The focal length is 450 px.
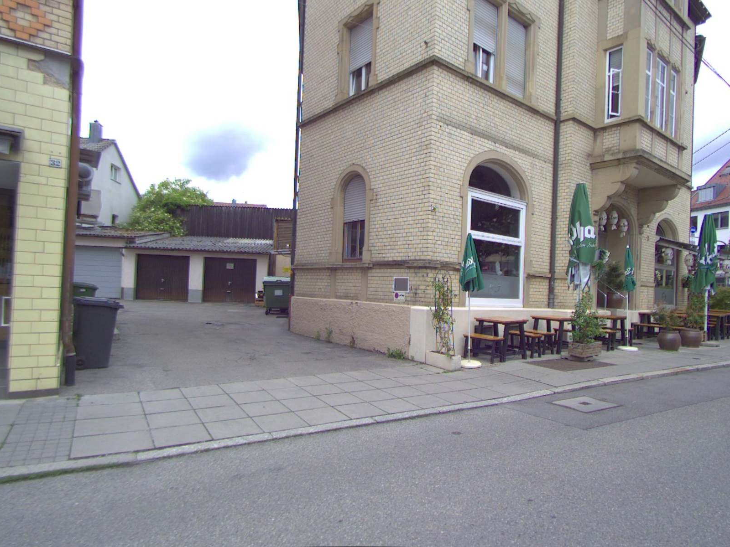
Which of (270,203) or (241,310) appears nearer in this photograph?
(241,310)

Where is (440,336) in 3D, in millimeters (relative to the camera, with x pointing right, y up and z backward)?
(1415, -1132, -8407)

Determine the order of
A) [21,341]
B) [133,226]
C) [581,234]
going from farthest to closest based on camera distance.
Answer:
1. [133,226]
2. [581,234]
3. [21,341]

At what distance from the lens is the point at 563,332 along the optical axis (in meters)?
11.0

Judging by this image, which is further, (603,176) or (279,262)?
(279,262)

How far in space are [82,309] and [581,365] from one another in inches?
324

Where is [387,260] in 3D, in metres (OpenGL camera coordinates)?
(0.46, 0.27, -9.25)

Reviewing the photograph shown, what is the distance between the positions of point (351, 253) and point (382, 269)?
1.88 m

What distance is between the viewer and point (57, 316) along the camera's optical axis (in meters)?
5.46

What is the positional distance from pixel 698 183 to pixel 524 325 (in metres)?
50.9

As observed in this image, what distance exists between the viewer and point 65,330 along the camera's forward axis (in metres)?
5.59

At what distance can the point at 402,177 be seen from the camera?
29.9 ft

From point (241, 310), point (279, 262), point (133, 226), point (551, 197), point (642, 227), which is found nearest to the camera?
point (551, 197)

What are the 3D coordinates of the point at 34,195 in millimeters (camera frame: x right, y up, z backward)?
(-3802, 861, -5108)

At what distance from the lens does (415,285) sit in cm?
873

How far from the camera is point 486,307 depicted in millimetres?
9670

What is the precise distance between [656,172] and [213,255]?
59.6 ft

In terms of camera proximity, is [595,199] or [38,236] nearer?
[38,236]

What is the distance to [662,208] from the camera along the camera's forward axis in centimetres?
1628

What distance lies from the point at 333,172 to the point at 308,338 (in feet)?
12.9

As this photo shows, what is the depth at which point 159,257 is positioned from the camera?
21664 mm

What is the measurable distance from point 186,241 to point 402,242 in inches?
661

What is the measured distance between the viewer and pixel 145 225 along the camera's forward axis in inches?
1036
